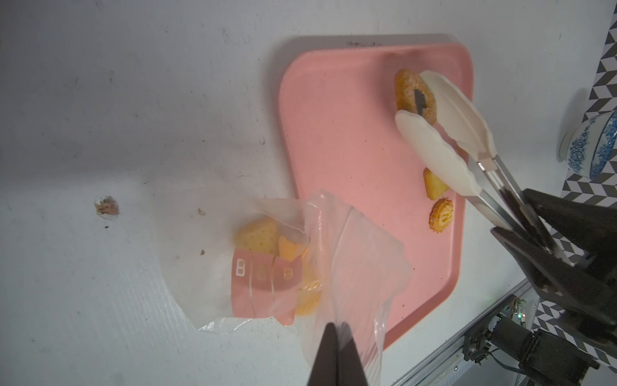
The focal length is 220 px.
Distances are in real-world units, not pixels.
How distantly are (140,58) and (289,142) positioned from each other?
3.70 inches

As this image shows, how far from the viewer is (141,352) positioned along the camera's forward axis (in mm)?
155

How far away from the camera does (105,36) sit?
0.367 feet

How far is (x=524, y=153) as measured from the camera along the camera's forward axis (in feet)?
1.23

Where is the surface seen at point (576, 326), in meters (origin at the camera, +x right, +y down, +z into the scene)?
(0.201, 0.090, 0.170)

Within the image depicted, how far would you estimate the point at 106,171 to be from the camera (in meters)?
0.12

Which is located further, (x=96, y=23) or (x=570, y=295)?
(x=570, y=295)

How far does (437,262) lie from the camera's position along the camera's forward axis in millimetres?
310

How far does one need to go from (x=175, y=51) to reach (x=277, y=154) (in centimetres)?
8.1

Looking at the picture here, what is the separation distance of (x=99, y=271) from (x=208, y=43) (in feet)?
0.48

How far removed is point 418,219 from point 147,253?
264 millimetres

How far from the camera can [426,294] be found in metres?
0.32

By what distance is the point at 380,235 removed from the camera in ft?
0.78

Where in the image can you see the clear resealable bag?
[353,261]

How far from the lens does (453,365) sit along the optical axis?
16.49 inches

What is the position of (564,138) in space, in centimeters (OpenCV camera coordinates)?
(49.5, -13.0, 44.5)

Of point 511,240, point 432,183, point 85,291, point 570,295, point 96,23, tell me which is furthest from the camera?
point 432,183

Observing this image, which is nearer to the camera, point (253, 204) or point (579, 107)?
point (253, 204)
